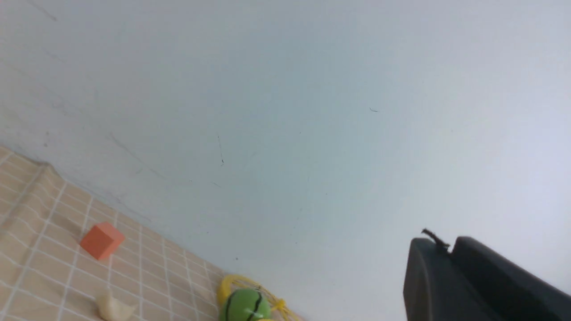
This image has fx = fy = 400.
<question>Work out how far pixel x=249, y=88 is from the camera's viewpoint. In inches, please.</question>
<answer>It's 28.4 in away.</answer>
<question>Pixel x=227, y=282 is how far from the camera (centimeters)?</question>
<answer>The depth is 73.9 cm.</answer>
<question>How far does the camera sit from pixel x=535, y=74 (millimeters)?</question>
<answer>833 mm, roughly.</answer>
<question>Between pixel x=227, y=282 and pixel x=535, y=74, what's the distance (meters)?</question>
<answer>roughly 0.744 m</answer>
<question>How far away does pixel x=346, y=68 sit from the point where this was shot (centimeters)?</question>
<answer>I'd estimate 74.6 cm.</answer>
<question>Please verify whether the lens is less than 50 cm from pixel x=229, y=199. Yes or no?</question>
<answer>No.</answer>
